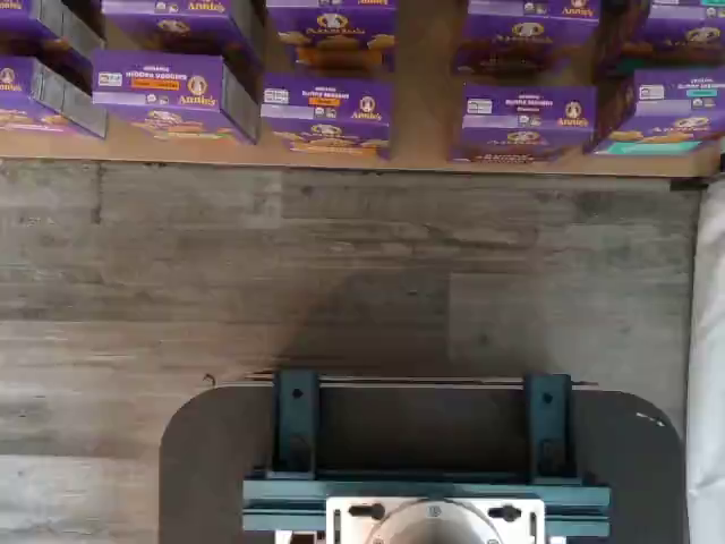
What's the depth of the floor at pixel <340, 272> in this frame (m)? Format: JSON
Answer:
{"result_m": 1.001}
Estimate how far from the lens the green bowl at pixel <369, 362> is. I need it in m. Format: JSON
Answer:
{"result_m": null}
What's the z-distance of pixel <198, 144> from the camera (m)? Format: JSON
Answer:
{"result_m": 0.944}
Find any purple boxes and give the pixel. Format: JSON
Answer:
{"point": [329, 113]}
